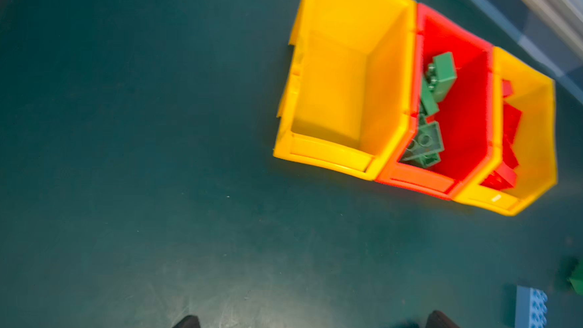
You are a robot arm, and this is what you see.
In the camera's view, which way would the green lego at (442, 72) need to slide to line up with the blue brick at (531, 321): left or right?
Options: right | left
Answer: right
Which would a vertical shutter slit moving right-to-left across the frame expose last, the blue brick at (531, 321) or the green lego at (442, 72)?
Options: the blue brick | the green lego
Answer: the green lego
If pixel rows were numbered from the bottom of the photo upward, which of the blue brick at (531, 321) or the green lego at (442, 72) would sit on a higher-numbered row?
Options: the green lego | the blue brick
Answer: the green lego
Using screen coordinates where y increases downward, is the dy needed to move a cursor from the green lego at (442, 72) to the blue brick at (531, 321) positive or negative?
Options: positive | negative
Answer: positive
